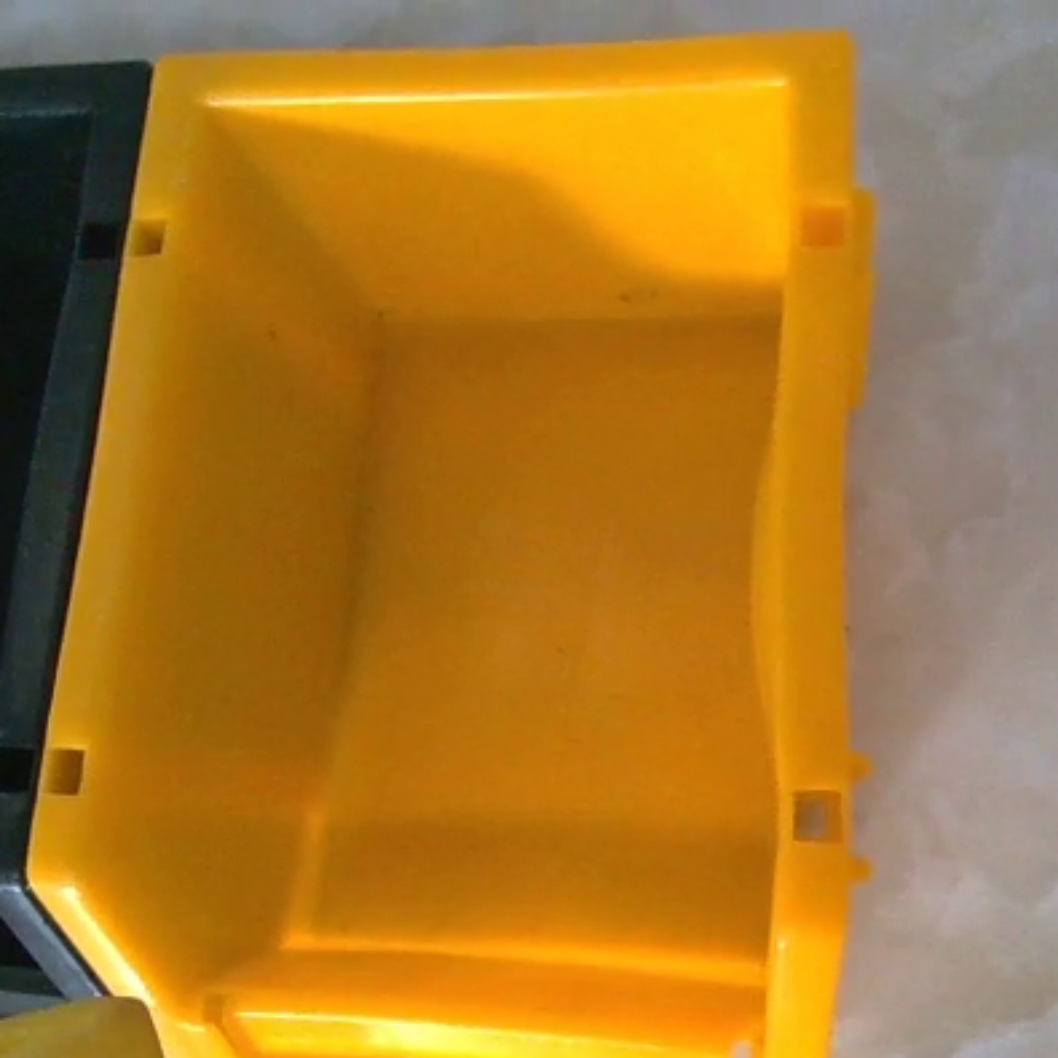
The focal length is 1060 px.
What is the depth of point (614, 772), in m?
0.23
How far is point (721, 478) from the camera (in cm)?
23.3
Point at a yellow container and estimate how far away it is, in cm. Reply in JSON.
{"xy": [445, 783], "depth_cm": 22.9}
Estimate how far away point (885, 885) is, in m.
0.22
